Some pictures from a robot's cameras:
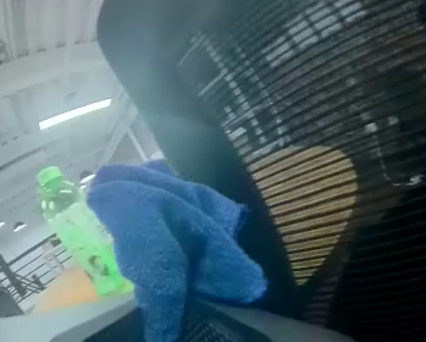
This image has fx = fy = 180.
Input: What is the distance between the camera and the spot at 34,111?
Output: Roughly 2.30m
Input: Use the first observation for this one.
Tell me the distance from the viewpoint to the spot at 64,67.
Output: Roughly 1.72m
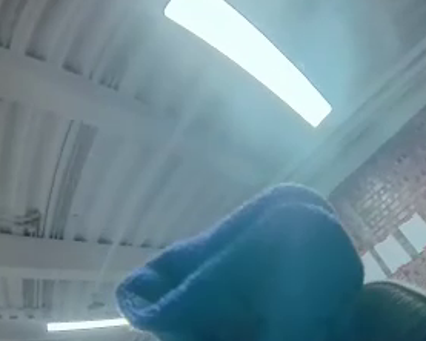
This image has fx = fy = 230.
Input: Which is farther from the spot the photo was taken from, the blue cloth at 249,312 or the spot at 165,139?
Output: The spot at 165,139
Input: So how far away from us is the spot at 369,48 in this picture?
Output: Roughly 1.81m
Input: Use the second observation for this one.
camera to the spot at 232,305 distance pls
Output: Roughly 0.08m
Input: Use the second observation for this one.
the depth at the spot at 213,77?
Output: Roughly 1.78m
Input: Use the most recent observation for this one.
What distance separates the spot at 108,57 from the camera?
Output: Roughly 1.50m
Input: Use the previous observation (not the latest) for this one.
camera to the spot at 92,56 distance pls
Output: Roughly 2.00m
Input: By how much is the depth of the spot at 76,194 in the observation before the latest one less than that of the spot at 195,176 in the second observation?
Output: 2.17m
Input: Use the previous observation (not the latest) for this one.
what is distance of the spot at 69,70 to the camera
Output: Roughly 1.78m
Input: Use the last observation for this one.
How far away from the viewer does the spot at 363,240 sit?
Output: Roughly 1.71m
